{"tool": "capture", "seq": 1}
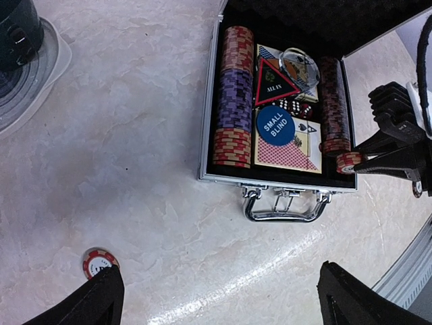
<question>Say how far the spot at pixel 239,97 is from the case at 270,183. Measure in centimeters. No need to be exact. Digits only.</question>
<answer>9</answer>
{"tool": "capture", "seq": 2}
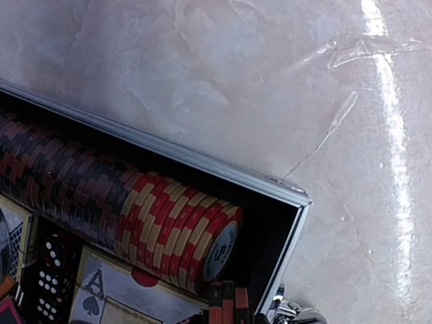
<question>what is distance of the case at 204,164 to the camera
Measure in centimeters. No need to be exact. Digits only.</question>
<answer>12</answer>
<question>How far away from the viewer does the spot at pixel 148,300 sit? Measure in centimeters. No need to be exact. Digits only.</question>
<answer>13</answer>
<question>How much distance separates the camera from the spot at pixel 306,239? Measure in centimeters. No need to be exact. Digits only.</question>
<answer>15</answer>
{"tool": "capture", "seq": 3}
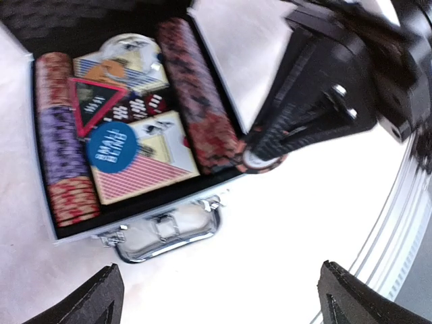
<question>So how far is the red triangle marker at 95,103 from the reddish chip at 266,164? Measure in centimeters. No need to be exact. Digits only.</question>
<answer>16</answer>
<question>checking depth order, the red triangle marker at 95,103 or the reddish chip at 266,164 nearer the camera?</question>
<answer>reddish chip</answer>
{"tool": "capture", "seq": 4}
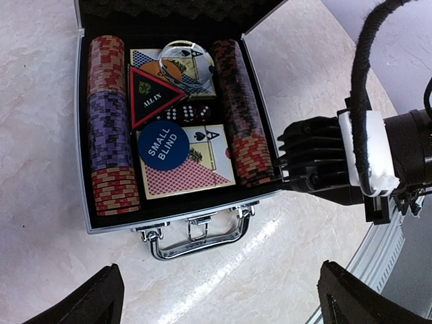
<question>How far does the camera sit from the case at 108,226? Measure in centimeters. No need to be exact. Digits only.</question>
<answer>18</answer>
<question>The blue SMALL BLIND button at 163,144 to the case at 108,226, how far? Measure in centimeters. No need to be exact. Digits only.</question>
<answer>9</answer>
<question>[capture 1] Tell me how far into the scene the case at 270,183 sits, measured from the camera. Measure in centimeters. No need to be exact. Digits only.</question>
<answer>24</answer>
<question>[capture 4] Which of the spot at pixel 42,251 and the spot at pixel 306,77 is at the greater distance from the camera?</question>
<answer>spot at pixel 306,77</answer>
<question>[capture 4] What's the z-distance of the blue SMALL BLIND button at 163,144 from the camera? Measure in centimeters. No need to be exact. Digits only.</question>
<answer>21</answer>
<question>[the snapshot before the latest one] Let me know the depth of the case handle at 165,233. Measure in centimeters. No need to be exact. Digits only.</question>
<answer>22</answer>
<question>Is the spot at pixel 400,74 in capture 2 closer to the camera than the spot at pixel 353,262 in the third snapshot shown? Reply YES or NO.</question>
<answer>YES</answer>
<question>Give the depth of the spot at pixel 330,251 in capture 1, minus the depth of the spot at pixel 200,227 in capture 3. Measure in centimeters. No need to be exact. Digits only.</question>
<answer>5</answer>
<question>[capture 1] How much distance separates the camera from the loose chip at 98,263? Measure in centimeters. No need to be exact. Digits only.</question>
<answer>21</answer>
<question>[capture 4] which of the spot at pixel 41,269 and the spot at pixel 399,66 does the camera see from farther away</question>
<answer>spot at pixel 399,66</answer>
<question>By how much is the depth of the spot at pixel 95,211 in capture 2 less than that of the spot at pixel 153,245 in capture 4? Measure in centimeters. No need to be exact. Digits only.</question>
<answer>8</answer>
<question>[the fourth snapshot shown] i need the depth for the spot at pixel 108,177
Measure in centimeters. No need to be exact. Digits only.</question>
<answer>18</answer>
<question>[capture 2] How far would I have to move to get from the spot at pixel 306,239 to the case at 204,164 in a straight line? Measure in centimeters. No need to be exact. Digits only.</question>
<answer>7</answer>
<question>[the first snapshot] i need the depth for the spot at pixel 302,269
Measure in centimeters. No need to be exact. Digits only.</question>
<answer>27</answer>
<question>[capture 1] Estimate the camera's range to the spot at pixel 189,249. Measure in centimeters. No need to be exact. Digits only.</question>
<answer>24</answer>
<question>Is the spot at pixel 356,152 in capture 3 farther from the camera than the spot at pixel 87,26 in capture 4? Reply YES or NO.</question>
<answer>YES</answer>
